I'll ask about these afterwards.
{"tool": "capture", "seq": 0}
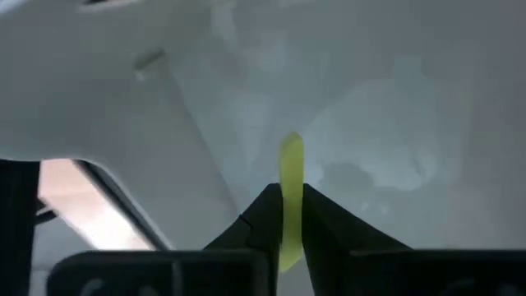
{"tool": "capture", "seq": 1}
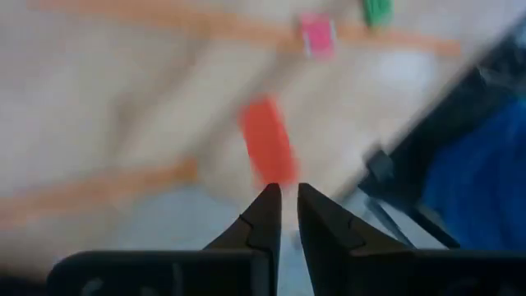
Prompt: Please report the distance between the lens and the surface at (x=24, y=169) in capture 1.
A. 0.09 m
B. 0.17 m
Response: B. 0.17 m

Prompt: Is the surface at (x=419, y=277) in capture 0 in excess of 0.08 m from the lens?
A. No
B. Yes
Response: A. No

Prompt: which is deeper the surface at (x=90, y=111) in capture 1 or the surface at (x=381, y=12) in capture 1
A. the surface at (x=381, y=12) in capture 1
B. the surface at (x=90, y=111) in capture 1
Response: A. the surface at (x=381, y=12) in capture 1

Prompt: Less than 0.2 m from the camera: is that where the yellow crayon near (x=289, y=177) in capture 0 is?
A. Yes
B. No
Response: A. Yes

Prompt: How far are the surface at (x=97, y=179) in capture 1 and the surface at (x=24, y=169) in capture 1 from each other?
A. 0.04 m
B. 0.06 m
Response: A. 0.04 m

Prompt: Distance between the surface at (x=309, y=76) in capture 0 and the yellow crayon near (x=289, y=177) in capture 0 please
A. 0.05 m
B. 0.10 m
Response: A. 0.05 m

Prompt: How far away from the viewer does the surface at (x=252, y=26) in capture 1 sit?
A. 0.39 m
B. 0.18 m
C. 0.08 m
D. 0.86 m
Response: B. 0.18 m

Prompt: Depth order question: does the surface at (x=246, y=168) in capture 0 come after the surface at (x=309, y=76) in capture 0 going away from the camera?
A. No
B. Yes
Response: B. Yes

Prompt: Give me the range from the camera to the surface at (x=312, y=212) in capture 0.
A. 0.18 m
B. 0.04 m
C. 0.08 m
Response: C. 0.08 m

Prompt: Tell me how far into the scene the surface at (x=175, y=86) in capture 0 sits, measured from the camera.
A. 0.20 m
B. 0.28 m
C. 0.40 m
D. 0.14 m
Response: D. 0.14 m

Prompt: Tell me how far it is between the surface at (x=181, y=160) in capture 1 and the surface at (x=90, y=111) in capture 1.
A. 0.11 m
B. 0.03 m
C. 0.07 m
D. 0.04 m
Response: C. 0.07 m

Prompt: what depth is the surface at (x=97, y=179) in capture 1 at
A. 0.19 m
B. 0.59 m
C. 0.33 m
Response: A. 0.19 m

